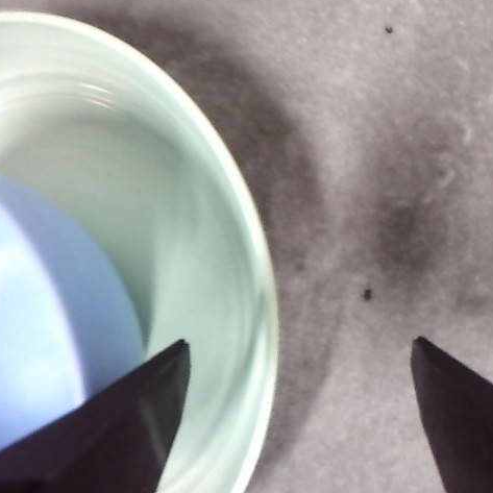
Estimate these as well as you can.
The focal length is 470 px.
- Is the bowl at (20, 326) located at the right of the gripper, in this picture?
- no
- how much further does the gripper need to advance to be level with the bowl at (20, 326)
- about 5.2 cm
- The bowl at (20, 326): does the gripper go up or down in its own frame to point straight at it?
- down
